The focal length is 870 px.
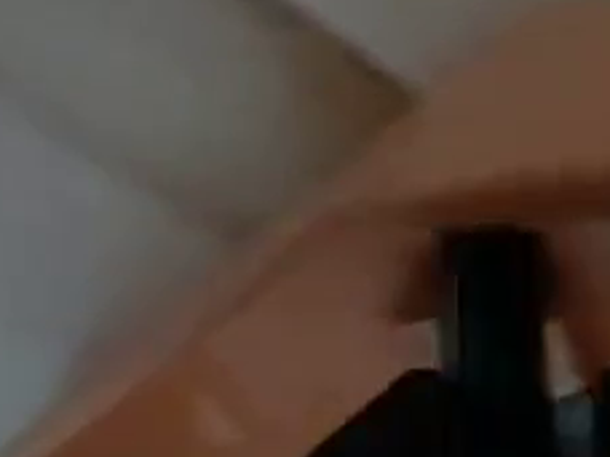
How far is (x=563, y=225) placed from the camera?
11.9cm

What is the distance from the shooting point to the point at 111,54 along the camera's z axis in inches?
5.54

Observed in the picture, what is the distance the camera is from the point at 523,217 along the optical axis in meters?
0.118

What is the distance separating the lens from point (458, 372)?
0.099m

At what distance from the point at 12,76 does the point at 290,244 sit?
52mm

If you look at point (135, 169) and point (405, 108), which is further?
point (135, 169)

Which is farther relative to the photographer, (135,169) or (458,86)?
(135,169)

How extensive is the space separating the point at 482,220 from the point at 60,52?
7.2cm

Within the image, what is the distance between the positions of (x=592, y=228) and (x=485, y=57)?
0.094 ft

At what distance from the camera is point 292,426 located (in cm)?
16.1

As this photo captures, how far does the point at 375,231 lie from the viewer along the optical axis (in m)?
0.135

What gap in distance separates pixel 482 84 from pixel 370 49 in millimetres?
17

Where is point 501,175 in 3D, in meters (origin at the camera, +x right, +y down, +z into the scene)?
(0.027, -0.007, 0.116)

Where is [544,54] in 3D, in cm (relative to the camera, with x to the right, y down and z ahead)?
(3.3, -2.4, 11.7)

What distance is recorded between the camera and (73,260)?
16.8 cm

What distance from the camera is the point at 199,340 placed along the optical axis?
0.160 metres

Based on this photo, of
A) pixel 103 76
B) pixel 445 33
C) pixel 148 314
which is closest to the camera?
pixel 445 33

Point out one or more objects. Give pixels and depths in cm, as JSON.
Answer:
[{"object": "dark battery", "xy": [493, 391], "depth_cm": 9.5}]
